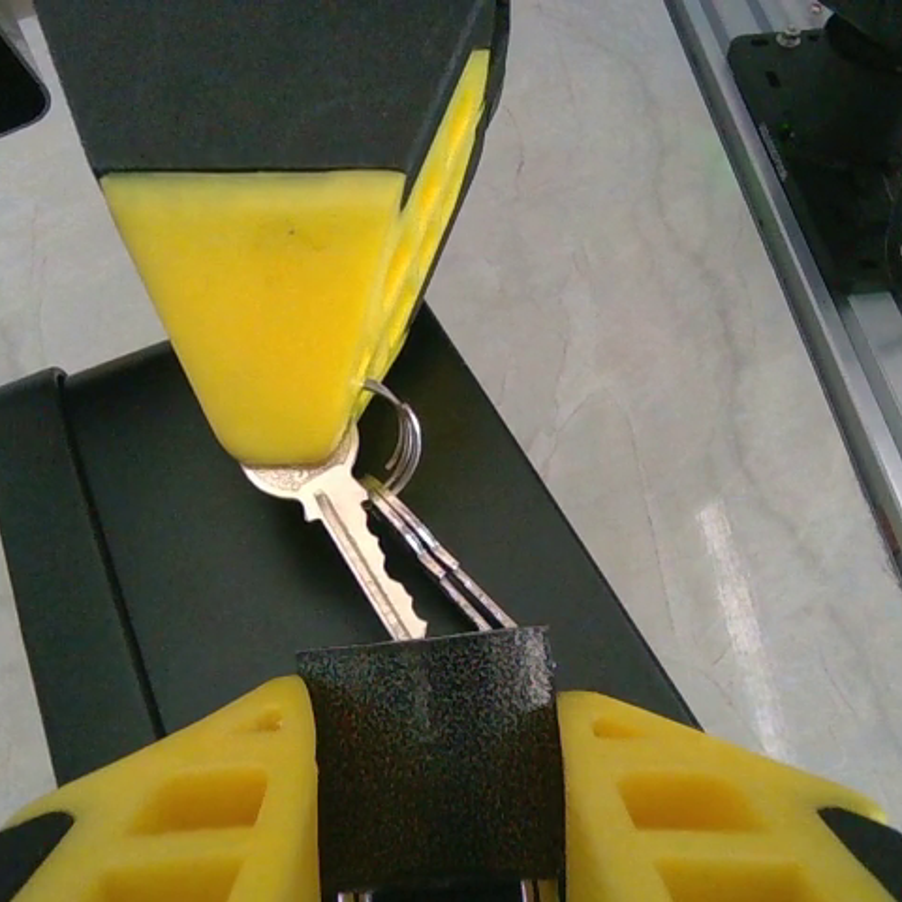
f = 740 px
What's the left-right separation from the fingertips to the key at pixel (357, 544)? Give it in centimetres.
left 1.2 cm
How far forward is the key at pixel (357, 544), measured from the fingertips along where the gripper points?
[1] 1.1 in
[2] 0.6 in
2
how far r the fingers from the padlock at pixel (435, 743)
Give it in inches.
0.4 in
